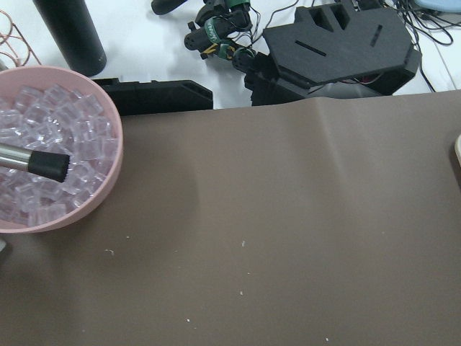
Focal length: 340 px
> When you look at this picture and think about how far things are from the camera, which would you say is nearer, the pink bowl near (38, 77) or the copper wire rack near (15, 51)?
It's the pink bowl.
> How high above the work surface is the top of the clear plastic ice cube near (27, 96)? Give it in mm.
Its top is 71 mm up.
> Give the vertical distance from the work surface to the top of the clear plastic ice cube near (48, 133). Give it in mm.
Its top is 63 mm up.
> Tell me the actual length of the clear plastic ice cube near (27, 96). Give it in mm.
Around 33 mm long.
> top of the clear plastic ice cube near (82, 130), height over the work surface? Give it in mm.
Its top is 62 mm up.
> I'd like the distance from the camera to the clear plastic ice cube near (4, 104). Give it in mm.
It's about 396 mm away.
